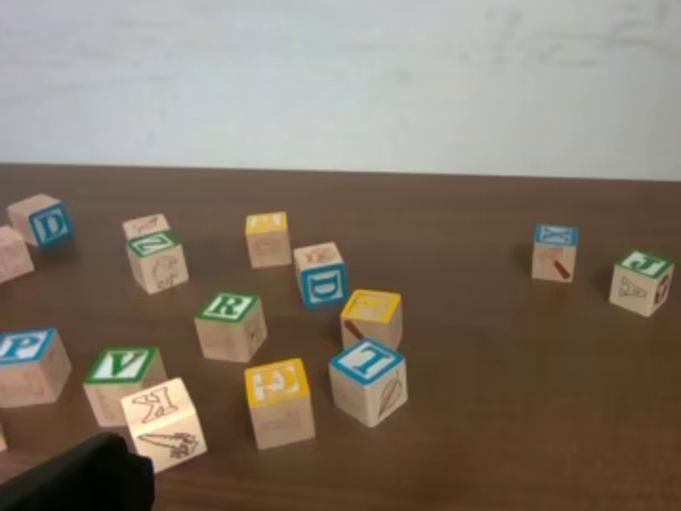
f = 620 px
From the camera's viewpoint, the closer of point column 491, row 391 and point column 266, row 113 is point column 491, row 391.
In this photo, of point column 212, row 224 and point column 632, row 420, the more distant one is point column 212, row 224.
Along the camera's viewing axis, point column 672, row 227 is 0.50 meters out.
